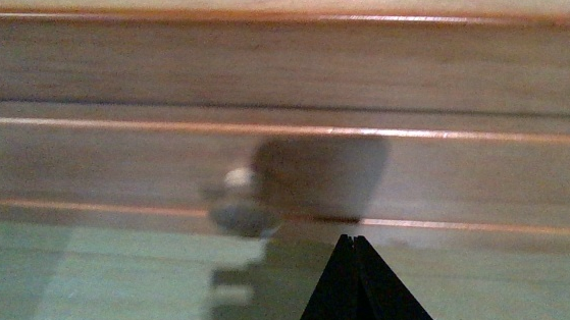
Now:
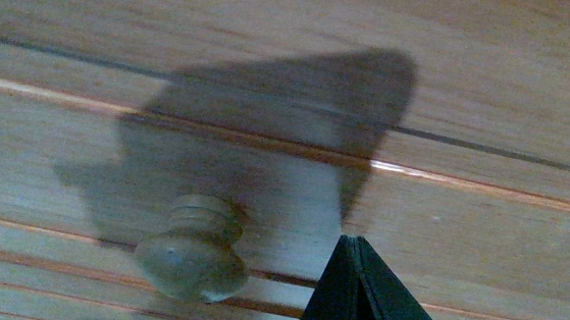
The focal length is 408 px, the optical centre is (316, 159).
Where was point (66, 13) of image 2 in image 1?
out of view
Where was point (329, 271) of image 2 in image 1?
on the gripper
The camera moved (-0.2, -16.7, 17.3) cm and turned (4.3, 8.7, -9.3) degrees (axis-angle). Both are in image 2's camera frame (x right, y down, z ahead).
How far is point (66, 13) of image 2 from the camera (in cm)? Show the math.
Match in image 1: out of view, so can't triangulate
Depth: about 5.9 cm
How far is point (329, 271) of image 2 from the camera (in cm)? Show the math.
Match in image 1: it moves with the camera, so can't triangulate
Depth: about 8.0 cm
